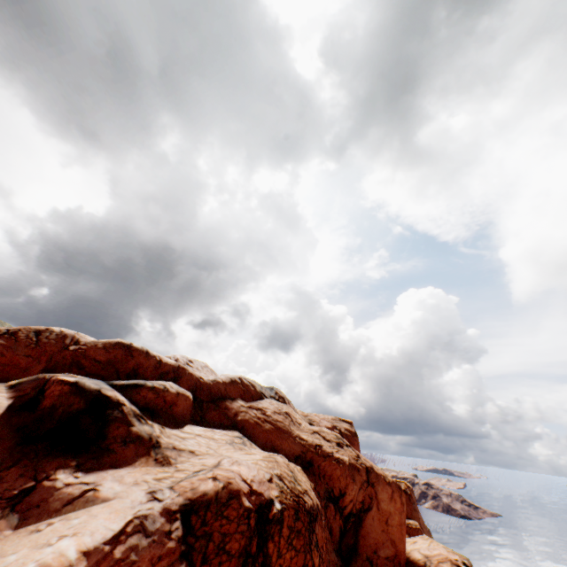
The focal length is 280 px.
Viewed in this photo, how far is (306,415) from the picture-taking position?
38.5m

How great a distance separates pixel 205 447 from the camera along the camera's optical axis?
20.2 m

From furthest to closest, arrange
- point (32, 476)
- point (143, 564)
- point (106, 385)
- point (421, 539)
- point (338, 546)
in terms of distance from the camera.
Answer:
point (421, 539) > point (338, 546) > point (106, 385) > point (32, 476) > point (143, 564)

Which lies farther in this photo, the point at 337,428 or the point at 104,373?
the point at 337,428

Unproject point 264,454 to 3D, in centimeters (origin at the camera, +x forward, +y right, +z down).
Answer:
(2058, -138, 1238)

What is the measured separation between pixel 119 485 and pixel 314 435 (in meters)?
21.2

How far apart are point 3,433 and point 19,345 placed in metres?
9.97

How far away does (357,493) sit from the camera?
90.0 feet

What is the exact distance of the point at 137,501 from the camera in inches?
531

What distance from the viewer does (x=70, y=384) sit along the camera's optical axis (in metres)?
18.9

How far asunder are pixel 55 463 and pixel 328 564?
63.0 ft

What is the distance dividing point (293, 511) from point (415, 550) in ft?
91.1

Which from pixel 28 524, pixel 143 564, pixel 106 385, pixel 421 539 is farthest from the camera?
pixel 421 539

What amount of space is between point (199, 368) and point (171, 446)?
20.9 m

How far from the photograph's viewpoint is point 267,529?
14.3 m

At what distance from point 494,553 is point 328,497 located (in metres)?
95.7

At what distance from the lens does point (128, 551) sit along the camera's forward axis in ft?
35.7

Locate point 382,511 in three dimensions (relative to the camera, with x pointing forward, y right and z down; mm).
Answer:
(29500, 10279, 23738)

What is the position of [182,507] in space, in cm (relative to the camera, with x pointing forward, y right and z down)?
(1369, -490, 1080)

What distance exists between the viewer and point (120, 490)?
14242 millimetres

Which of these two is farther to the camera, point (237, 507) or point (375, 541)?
point (375, 541)

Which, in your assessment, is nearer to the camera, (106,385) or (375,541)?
(106,385)

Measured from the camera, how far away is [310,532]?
15906 millimetres
